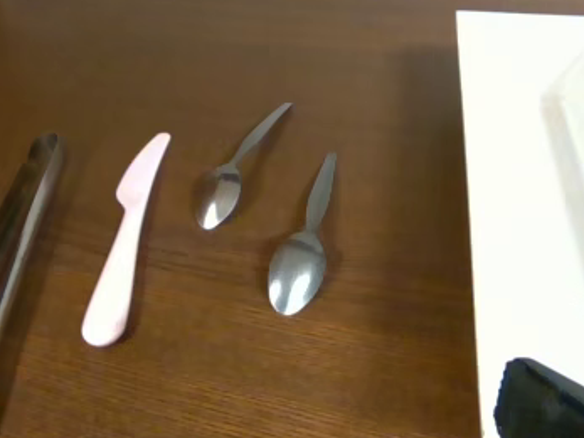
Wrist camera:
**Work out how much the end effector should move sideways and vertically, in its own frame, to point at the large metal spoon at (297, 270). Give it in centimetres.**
Move 2.7 centimetres to the right and 8.0 centimetres down.

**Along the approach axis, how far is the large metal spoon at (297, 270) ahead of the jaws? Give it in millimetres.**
That'd be 159 millimetres.

